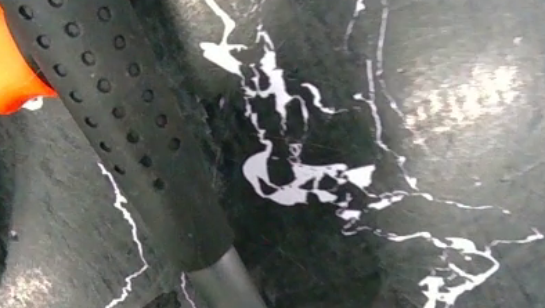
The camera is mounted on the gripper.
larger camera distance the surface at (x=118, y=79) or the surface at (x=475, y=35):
surface at (x=475, y=35)
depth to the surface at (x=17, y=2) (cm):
10.5
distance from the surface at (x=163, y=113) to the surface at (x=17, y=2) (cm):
3.0
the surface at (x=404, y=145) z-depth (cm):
14.4
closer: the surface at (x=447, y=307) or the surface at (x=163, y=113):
surface at (x=163, y=113)
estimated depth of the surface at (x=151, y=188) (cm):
11.7
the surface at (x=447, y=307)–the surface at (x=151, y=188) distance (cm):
8.9
